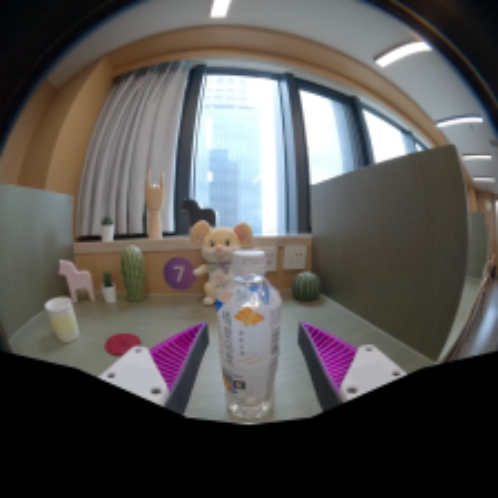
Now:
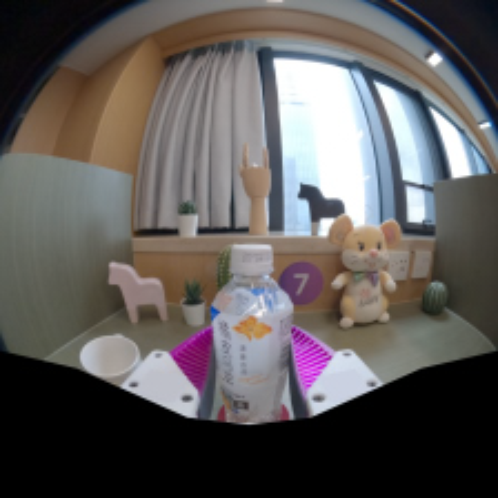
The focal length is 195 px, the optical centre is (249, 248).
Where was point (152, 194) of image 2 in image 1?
[88, 207]
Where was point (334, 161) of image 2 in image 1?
[241, 171]
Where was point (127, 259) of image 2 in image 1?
[70, 257]
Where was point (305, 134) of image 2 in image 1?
[217, 149]
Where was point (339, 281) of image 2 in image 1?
[199, 270]
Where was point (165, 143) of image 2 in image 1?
[99, 164]
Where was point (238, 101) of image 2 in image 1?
[158, 124]
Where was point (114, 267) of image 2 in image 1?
[62, 263]
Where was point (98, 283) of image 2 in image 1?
[52, 274]
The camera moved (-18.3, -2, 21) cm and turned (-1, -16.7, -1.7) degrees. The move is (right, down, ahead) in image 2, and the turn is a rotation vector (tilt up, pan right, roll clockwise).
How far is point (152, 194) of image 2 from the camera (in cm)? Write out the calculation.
Same point in image 1: (88, 207)
Lens distortion: too large to triangulate
Depth ≈ 73.4 cm
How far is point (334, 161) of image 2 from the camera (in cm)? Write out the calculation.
Same point in image 1: (241, 171)
Lens distortion: too large to triangulate
Depth ≈ 100.6 cm
